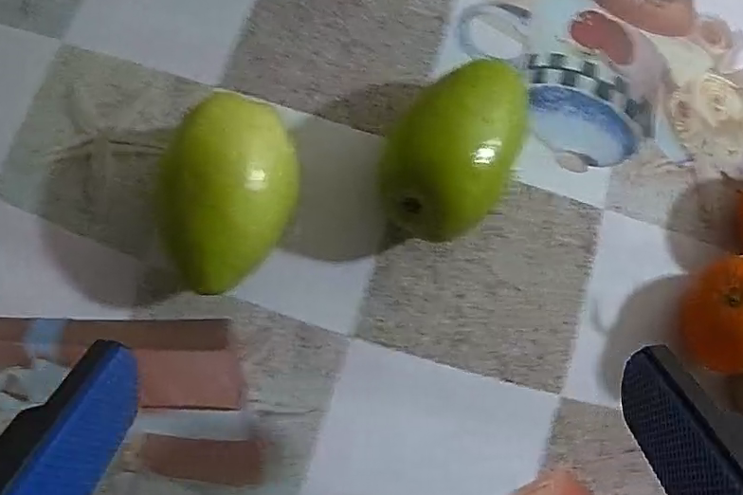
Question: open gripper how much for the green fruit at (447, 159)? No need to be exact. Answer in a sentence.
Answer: For the green fruit at (447, 159), the width is 3 cm.

